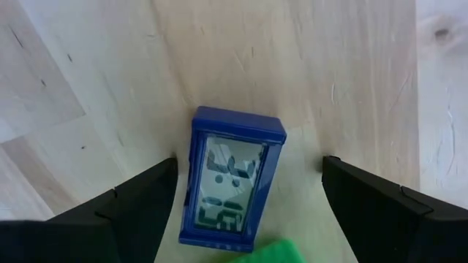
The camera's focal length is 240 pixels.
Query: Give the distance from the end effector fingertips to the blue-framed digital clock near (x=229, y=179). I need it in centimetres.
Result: 1.4 centimetres
